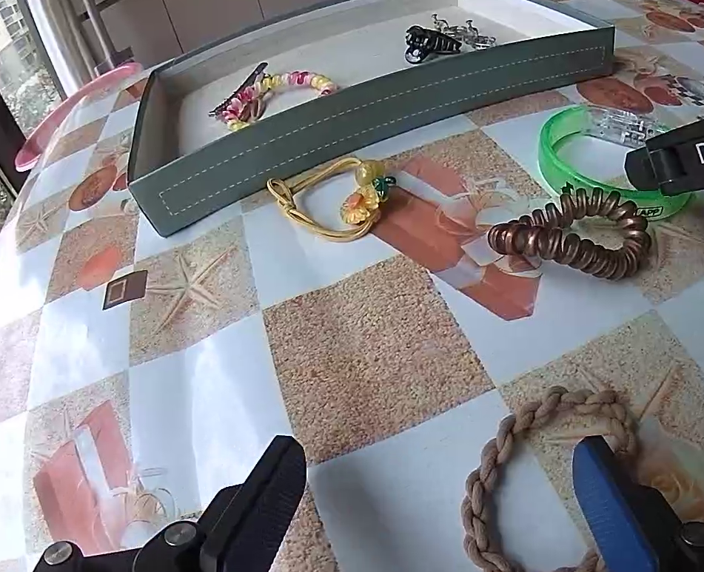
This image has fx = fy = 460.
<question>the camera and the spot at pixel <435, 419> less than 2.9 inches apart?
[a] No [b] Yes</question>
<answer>a</answer>
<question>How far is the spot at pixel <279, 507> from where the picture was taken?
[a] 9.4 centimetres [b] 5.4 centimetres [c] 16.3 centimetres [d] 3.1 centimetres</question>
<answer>a</answer>
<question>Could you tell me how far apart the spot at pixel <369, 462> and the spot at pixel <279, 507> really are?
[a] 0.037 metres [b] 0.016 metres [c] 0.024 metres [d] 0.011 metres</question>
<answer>a</answer>
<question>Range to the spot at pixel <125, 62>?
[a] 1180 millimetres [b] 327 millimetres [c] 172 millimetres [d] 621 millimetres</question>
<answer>a</answer>
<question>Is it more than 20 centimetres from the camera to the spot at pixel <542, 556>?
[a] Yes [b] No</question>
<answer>b</answer>
